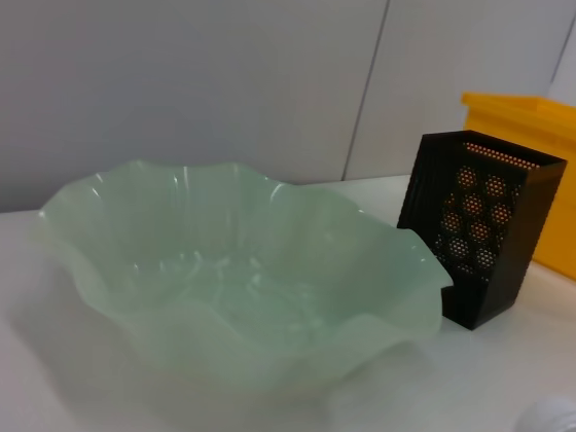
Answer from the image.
Input: What is the Euclidean distance between the pen holder at (481, 226) and the fruit plate at (244, 294)?
Options: 125.9 centimetres | 62.3 centimetres | 30.8 centimetres | 15.2 centimetres
Output: 15.2 centimetres
Input: camera to the spot at (272, 412) distance pls
Options: 18.3 centimetres | 45.9 centimetres | 72.8 centimetres | 29.0 centimetres
Output: 29.0 centimetres
Input: Range to the fruit plate at (244, 294)?
Options: 55.1 centimetres | 38.4 centimetres
Output: 38.4 centimetres
Input: i need the depth for the pen holder at (481, 226)
Options: 3.7 centimetres | 39.3 centimetres | 17.9 centimetres | 8.1 centimetres
Output: 39.3 centimetres
Input: How far from the spot at (312, 8) is the spot at (280, 312)?
Options: 53.4 centimetres | 29.3 centimetres
Output: 29.3 centimetres
Input: How far does the spot at (187, 174) sit from the spot at (538, 156)?
Options: 15.6 centimetres | 6.9 centimetres | 23.6 centimetres | 10.3 centimetres
Output: 23.6 centimetres
